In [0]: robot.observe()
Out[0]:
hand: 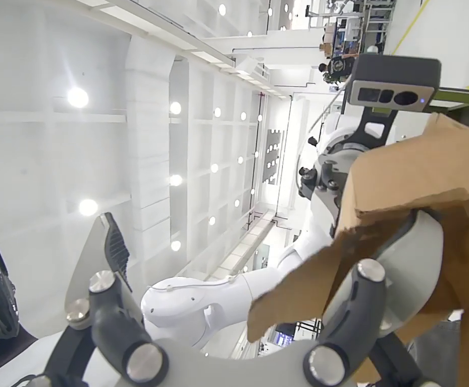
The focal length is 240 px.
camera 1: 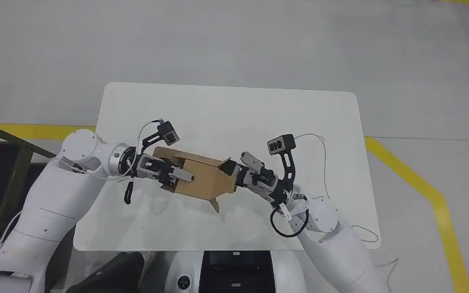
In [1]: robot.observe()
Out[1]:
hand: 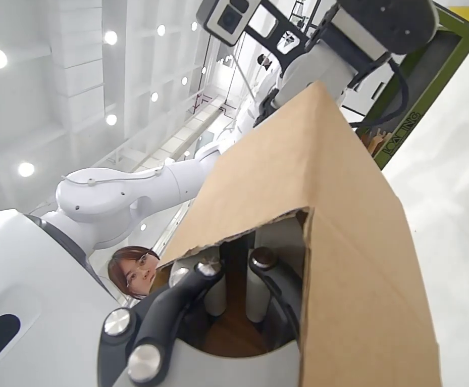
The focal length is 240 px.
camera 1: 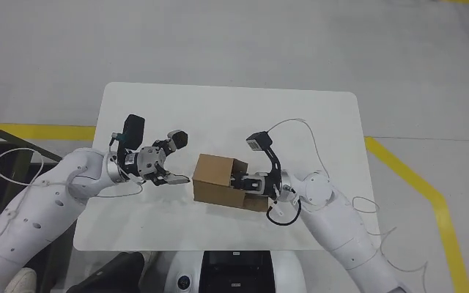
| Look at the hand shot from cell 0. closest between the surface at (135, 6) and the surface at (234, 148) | the surface at (135, 6) |
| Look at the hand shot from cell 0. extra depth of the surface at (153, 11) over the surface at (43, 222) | 0.55 m |
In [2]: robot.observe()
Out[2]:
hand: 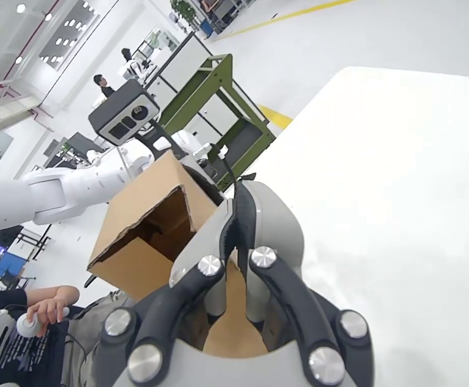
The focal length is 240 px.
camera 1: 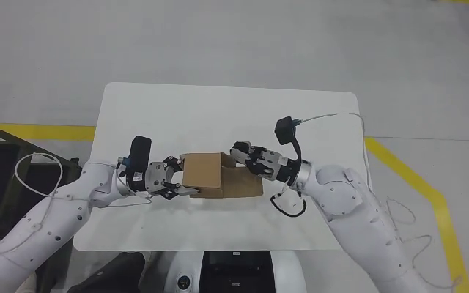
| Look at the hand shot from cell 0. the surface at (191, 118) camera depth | 4.86 m |
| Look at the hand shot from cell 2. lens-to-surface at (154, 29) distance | 4.95 m |
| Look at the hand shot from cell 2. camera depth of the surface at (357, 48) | 1.64 m |
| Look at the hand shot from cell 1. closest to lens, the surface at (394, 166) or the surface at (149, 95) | the surface at (394, 166) |
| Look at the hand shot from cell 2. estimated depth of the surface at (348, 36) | 1.82 m |
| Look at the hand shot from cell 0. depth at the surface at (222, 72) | 5.31 m |
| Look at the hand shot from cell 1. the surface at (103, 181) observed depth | 0.42 m |
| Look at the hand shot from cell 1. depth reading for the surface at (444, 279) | 0.27 m |
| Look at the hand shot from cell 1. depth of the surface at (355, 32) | 0.14 m |
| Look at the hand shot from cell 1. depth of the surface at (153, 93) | 4.92 m |
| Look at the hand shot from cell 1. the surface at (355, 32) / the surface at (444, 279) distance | 0.31 m |
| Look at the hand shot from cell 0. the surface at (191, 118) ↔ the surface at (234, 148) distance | 1.48 m |
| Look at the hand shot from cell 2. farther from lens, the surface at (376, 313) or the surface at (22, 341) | the surface at (22, 341) |
